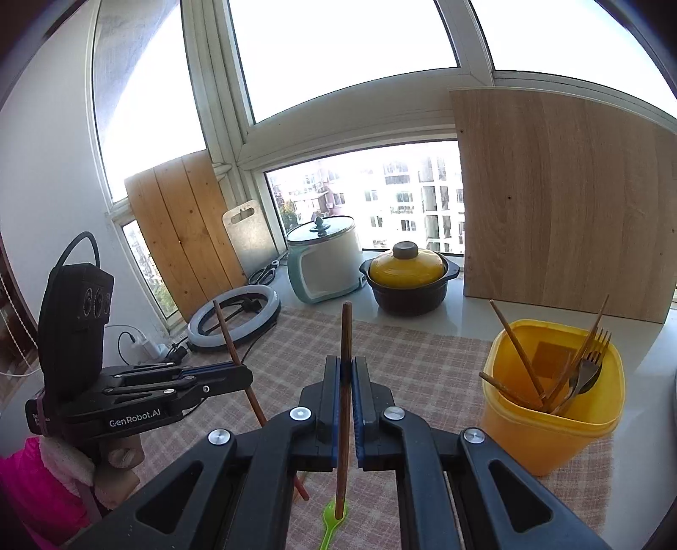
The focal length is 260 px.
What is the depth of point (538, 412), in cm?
13.4
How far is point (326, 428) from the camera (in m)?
0.075
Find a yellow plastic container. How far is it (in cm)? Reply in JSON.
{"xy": [541, 441], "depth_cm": 14.1}
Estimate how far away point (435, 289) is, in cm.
44.3
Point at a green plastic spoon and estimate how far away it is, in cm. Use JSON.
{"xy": [328, 514], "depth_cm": 21.1}
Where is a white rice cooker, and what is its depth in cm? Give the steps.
Pixel: (325, 251)
Edges: (287, 267), (361, 249)
Apparent size = sqrt((361 - 287)^2 + (267 - 249)^2) = 76 px
Actual size ≈ 17.3 cm
Depth = focal length * actual size / apparent size = 260 * 17.3 / 76 = 59.2 cm
